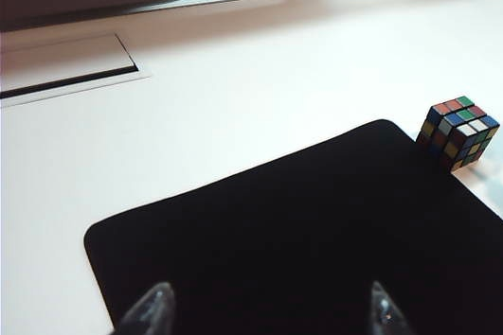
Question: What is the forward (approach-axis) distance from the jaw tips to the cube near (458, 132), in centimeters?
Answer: about 34.5 cm

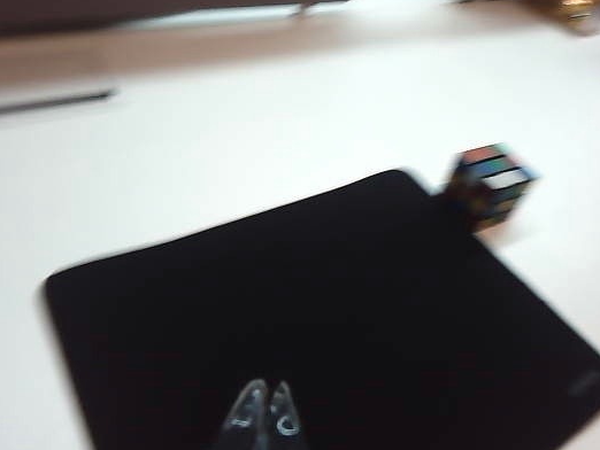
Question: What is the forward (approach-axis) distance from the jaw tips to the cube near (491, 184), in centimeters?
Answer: about 36.4 cm

